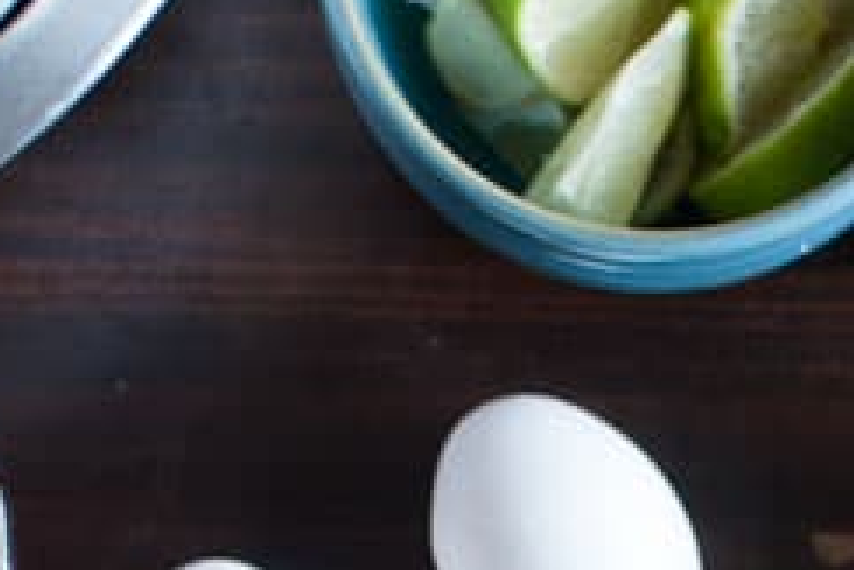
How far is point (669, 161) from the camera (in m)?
0.946
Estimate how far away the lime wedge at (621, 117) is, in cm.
93.1
